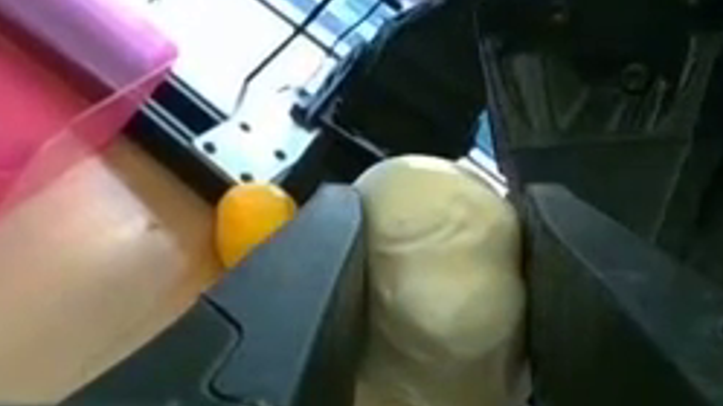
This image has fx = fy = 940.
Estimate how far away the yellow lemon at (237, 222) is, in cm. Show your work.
Actual size ≈ 4.6 cm
Opposite edges: (216, 241), (278, 189)
Size in pixels = √((278 − 216)² + (241 − 189)²) = 81 px
Distance = focal length × actual size ÷ size in pixels = 940 × 4.6 ÷ 81 = 53.4 cm
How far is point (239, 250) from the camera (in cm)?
52.5
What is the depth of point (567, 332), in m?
0.09
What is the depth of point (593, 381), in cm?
8.3
